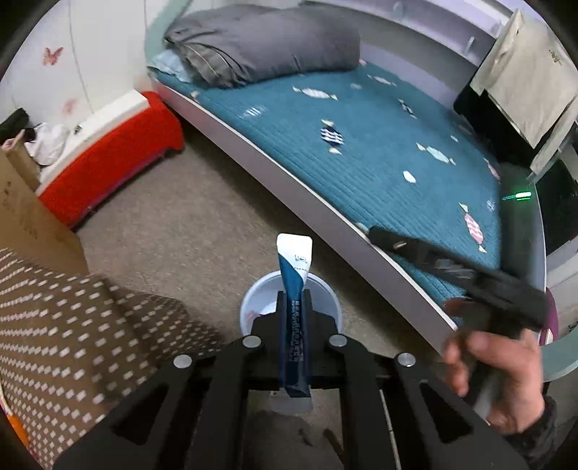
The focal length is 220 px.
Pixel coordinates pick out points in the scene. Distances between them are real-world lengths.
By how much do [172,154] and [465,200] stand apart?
136.4cm

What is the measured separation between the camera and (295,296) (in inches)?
4.48

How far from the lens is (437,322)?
41.2cm

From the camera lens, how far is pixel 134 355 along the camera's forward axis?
0.10 meters

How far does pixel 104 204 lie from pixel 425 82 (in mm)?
1969

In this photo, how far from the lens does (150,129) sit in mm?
784

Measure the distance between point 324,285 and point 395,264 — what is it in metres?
0.19

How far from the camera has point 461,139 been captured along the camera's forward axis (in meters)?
0.75

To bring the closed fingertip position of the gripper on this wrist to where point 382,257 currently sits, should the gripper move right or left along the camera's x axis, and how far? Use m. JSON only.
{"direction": "right", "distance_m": 0.197}

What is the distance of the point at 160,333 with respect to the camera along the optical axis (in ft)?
0.51

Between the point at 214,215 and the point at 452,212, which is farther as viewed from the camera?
the point at 214,215

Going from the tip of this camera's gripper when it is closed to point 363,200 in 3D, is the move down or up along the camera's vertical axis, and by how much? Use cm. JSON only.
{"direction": "up", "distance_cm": 12.8}

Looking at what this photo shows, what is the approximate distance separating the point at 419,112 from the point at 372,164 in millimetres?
599

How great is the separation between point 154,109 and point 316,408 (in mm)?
1383

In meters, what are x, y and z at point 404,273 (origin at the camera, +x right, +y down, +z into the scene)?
(0.245, 0.068, 0.431)

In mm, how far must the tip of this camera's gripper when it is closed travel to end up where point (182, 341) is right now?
136

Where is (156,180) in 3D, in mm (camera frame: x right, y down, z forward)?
(-685, -311, 954)

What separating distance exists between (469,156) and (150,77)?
1.65 meters

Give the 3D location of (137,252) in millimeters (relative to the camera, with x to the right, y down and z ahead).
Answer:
(-655, 48, 782)

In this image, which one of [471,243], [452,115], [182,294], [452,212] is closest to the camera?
[471,243]

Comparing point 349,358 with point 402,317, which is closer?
point 349,358

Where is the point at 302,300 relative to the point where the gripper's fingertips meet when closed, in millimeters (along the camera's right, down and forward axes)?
(6, -6, -24)

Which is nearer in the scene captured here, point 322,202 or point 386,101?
point 322,202

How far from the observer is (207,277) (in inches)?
30.87

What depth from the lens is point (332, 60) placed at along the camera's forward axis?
782mm

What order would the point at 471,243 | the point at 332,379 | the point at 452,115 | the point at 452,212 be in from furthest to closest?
the point at 452,115 > the point at 452,212 > the point at 471,243 > the point at 332,379

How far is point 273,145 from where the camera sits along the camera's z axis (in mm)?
536
